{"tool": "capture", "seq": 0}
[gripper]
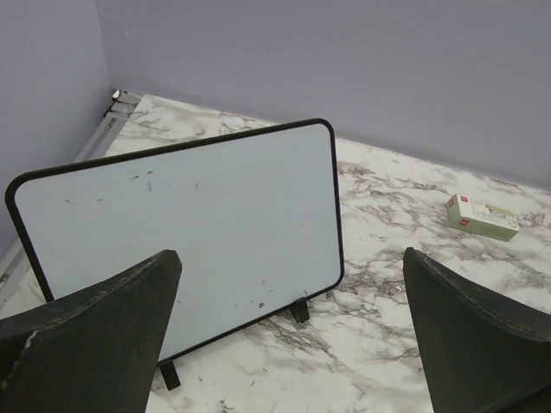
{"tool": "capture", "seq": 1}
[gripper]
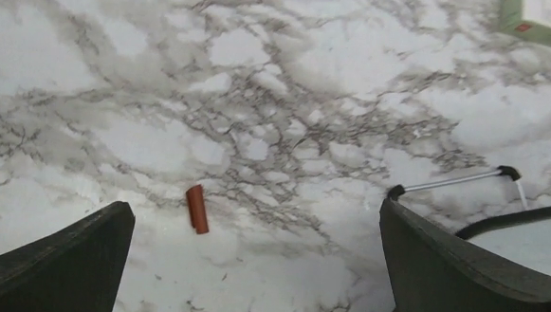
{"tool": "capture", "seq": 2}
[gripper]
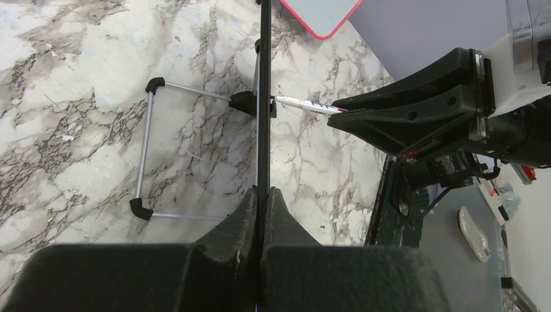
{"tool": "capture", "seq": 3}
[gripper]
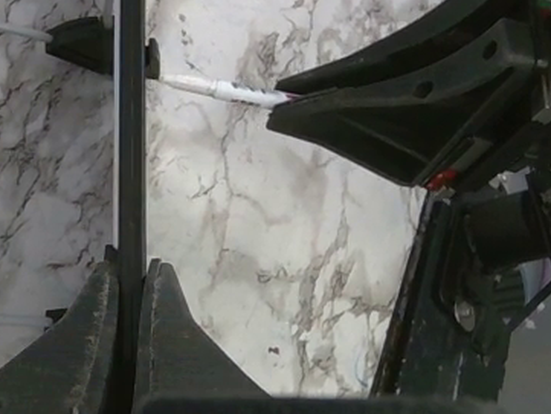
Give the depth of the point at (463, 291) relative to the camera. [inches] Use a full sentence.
The estimated depth of the point at (463, 291) from the camera is 23.7 inches.

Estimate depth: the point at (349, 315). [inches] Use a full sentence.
The distance between the camera and the point at (349, 315) comes out to 19.5 inches.

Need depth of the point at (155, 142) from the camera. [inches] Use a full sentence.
From where the picture was taken, the point at (155, 142) is about 15.7 inches away.

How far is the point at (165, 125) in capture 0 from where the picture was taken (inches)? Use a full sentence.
The scene depth at the point at (165, 125) in capture 0 is 25.6 inches.

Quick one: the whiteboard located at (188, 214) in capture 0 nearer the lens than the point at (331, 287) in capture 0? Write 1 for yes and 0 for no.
1

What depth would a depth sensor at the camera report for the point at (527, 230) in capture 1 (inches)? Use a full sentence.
Along the camera's viewing axis, the point at (527, 230) in capture 1 is 8.6 inches out.

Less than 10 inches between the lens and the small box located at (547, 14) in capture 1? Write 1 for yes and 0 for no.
0

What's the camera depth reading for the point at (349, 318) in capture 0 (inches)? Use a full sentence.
From the lens, the point at (349, 318) in capture 0 is about 18.6 inches away.

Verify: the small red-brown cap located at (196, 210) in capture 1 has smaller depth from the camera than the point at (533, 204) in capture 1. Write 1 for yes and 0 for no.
1

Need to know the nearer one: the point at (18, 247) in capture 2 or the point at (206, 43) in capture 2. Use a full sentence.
Of the two, the point at (18, 247) in capture 2 and the point at (206, 43) in capture 2, the one nearest the camera is the point at (18, 247) in capture 2.

